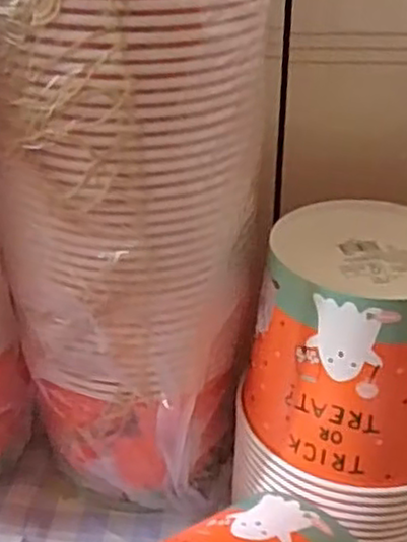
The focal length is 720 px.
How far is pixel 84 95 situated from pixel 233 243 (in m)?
0.134

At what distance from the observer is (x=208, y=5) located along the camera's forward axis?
0.367 metres

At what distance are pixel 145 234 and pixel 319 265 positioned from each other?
0.112m

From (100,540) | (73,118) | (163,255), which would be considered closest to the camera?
(73,118)

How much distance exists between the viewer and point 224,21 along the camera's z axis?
0.375 metres

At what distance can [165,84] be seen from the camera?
1.248 ft

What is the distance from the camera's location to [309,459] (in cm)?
46.4

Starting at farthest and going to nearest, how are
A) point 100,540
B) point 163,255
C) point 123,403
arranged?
1. point 100,540
2. point 123,403
3. point 163,255

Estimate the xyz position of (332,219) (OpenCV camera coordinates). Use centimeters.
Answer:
(9.1, -3.7, 51.0)

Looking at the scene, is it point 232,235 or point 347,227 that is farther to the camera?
point 347,227

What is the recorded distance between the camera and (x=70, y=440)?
19.98 inches

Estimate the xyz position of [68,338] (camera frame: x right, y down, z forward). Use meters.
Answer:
(-0.085, 0.043, 0.447)

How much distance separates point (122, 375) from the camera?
46.3cm

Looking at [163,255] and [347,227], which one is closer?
[163,255]

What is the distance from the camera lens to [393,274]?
44.6cm

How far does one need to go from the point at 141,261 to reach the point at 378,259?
0.501 ft

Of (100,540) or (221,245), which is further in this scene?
(100,540)

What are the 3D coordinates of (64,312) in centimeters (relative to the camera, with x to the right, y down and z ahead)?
(-8.6, 2.6, 43.9)

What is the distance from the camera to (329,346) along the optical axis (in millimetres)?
425

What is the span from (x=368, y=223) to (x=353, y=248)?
4.1 cm

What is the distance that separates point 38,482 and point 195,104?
1.182 feet

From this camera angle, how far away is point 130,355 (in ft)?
1.497
